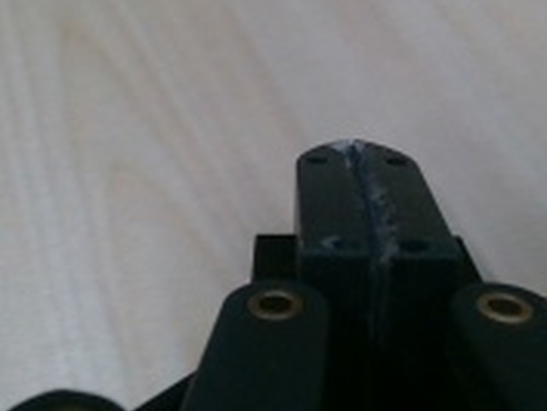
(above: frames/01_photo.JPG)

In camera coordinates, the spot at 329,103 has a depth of 144 mm.
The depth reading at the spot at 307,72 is 148 mm.
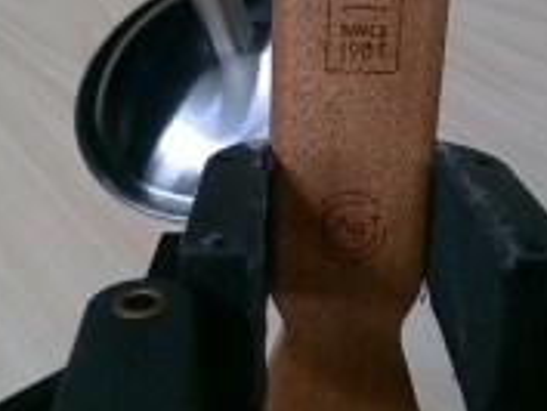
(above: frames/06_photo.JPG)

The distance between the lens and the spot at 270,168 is 95 mm.
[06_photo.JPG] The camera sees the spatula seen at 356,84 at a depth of 93 mm.
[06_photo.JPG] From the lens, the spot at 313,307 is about 101 mm away.
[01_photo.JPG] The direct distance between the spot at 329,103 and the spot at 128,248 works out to 52 mm.
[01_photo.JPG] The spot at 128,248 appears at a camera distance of 135 mm.
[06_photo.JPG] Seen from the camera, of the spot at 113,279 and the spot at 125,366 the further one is the spot at 113,279.
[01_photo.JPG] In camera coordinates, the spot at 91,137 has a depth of 146 mm.
